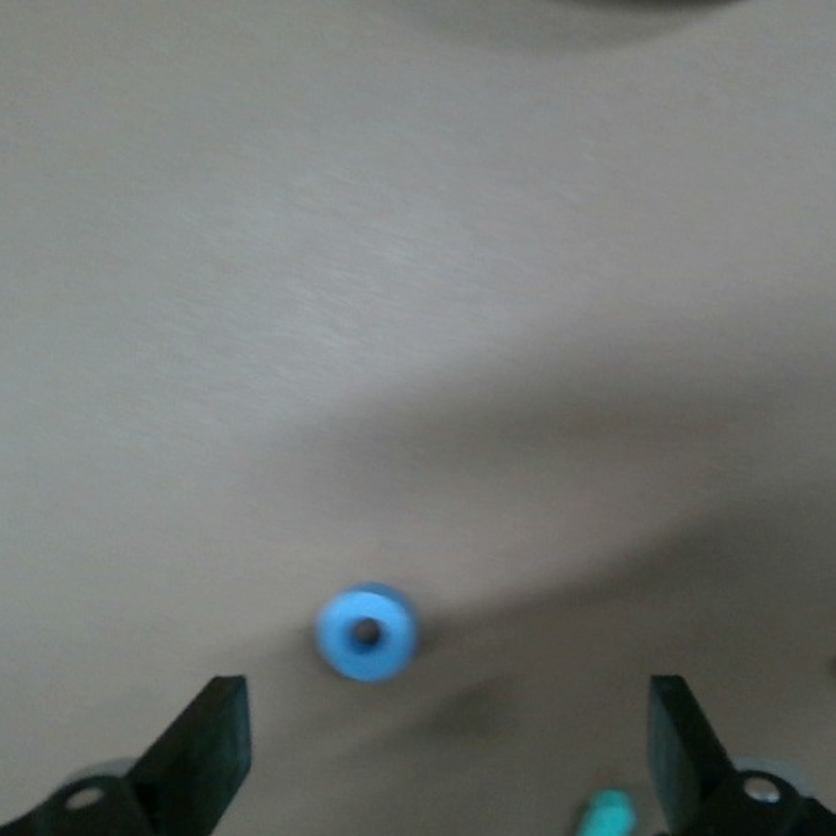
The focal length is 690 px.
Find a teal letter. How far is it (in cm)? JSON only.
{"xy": [607, 822], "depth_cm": 19.1}
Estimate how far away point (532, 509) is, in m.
0.188
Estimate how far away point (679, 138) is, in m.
0.177
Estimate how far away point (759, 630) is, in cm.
19.3
